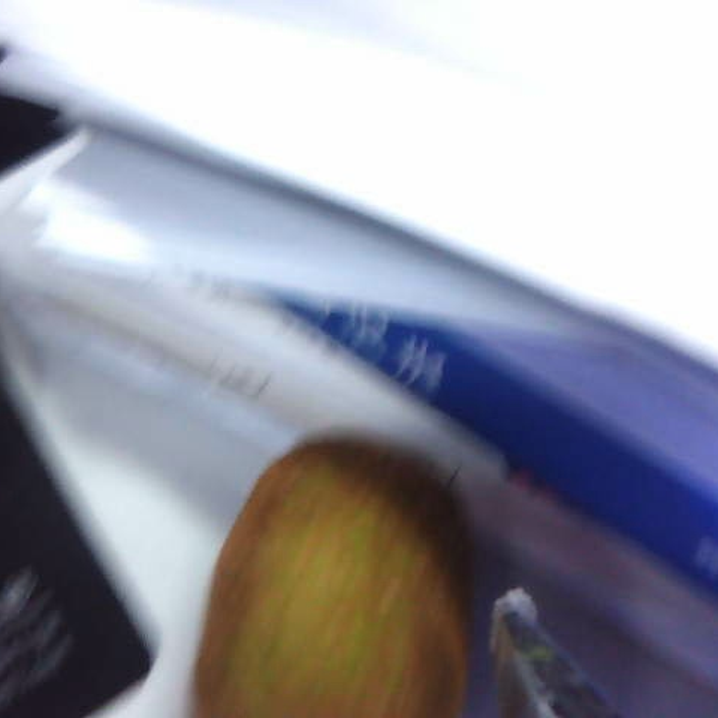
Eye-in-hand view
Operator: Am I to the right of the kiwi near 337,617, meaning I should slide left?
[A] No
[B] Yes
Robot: [A]
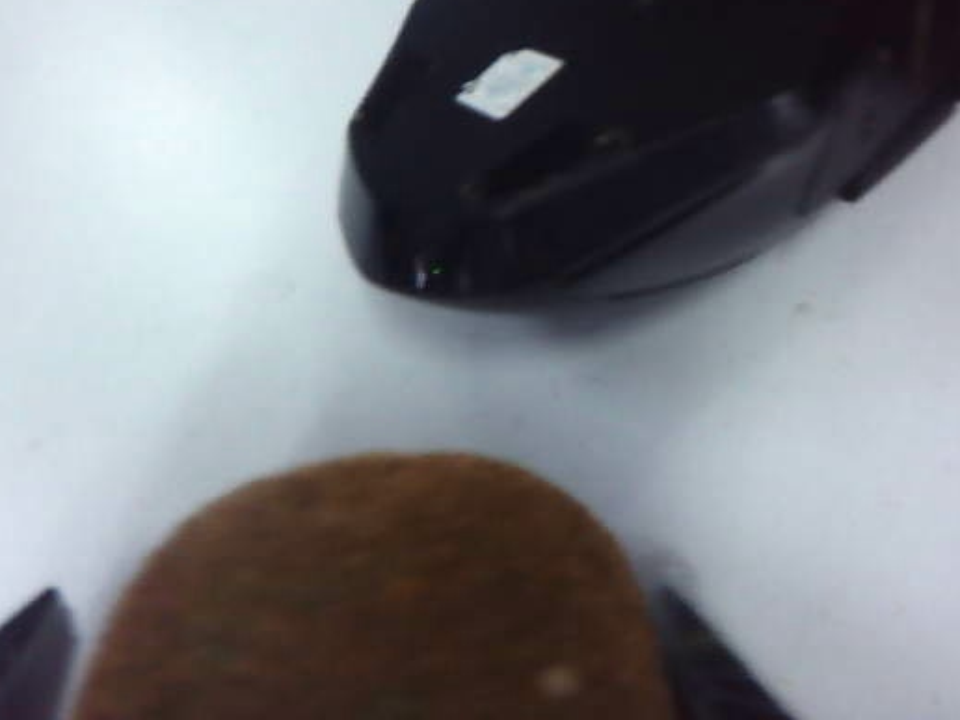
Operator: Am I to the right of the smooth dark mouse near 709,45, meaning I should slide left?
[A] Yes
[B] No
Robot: [B]
